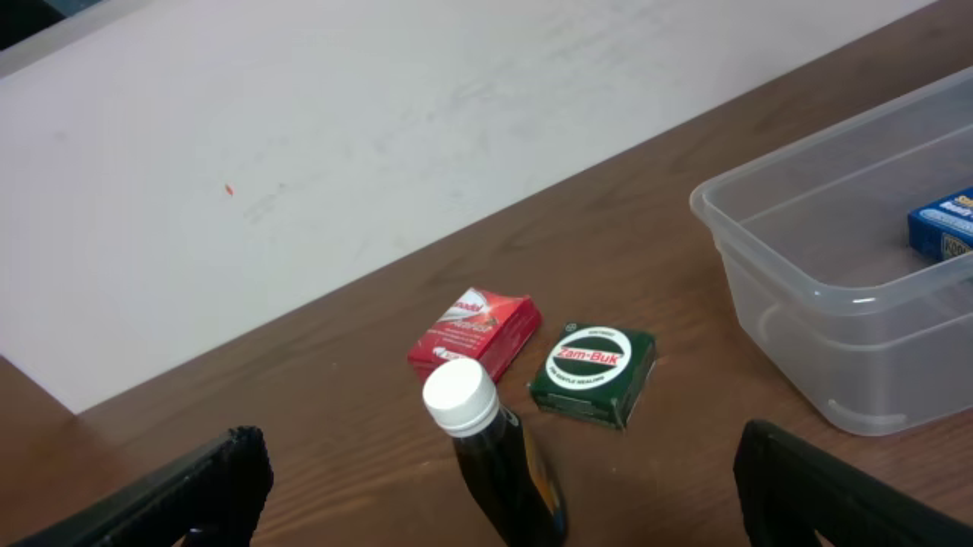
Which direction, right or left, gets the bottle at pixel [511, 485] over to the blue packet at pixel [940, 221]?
right

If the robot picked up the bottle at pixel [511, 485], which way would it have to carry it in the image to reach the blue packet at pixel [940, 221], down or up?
up

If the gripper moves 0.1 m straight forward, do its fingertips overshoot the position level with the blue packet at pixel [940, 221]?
no

